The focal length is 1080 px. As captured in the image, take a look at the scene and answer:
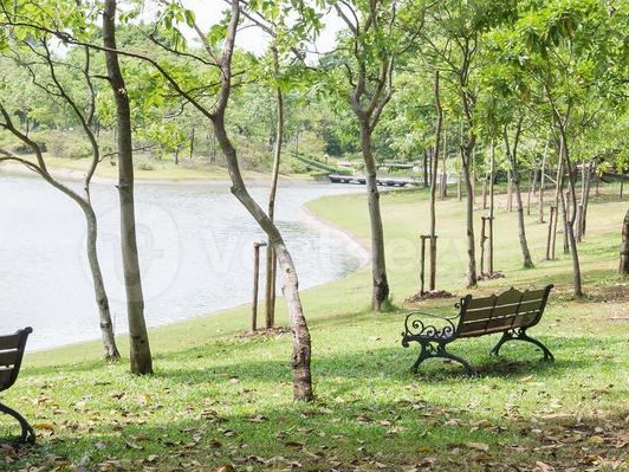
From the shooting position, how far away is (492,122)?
86.3 ft

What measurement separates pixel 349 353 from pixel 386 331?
9.43 feet

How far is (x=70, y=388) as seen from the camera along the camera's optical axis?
13.1 m

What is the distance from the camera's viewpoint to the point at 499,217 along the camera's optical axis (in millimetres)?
53917

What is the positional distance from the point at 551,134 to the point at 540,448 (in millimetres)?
24666

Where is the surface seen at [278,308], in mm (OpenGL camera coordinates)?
(-836, -1755, -26324)

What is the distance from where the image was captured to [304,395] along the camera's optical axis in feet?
36.6

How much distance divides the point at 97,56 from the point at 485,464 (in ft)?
56.2

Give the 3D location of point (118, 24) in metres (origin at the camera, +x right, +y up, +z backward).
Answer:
(-3.52, 3.85, -20.56)

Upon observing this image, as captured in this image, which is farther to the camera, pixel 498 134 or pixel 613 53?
pixel 498 134

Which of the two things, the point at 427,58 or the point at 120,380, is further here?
the point at 427,58

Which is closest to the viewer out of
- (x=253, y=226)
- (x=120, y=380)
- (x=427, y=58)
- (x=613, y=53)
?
(x=120, y=380)

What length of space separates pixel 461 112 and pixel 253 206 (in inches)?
629

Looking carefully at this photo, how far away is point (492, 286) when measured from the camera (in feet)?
85.0

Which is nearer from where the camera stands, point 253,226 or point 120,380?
point 120,380

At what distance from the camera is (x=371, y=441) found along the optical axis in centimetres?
906

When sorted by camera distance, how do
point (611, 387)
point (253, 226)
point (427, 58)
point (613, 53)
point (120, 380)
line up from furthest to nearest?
point (253, 226), point (427, 58), point (613, 53), point (120, 380), point (611, 387)

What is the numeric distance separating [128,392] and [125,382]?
89 centimetres

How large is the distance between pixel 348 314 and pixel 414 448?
13.8m

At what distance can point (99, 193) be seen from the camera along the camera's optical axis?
74.4 meters

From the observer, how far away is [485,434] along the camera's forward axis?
9251mm

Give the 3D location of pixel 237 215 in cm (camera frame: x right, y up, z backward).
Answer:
(-412, 106, -6010)

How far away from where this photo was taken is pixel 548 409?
10.2 metres
